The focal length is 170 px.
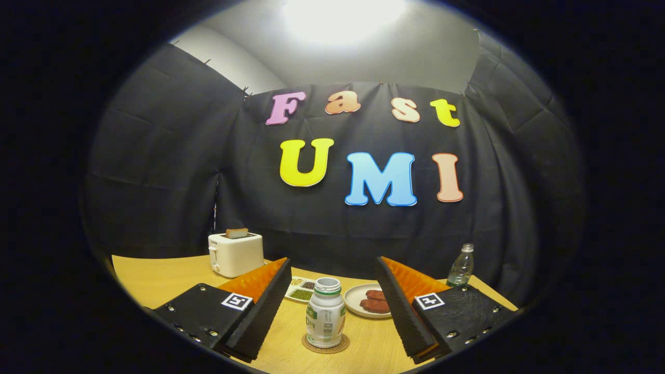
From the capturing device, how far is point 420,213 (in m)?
0.725

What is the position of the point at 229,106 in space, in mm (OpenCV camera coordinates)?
(-877, -817, 1013)

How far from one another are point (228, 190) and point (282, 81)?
7.359 feet

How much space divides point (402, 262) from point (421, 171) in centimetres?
51.2

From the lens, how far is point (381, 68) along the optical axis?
142.2cm

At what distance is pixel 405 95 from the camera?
88.6cm

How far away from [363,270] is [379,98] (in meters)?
1.145

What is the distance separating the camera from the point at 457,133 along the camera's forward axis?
75.4 centimetres

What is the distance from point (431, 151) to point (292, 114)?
3.003ft

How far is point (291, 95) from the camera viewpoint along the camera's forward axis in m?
1.062

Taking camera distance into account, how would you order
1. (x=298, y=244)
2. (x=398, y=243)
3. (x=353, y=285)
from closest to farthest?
(x=353, y=285), (x=398, y=243), (x=298, y=244)

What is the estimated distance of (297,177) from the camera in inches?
35.63

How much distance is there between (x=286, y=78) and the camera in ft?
6.344

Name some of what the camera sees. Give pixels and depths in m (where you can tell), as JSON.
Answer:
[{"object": "plate", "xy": [355, 300], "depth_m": 0.378}, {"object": "white bottle", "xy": [325, 314]}, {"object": "table", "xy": [156, 280]}, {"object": "brown coaster", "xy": [326, 346]}, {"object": "toaster", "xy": [235, 253], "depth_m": 0.487}]

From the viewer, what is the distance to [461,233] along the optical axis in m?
0.650

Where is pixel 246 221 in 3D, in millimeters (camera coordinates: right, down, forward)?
(-549, 192, 927)

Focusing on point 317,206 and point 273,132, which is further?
point 273,132

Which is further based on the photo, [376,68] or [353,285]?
[376,68]
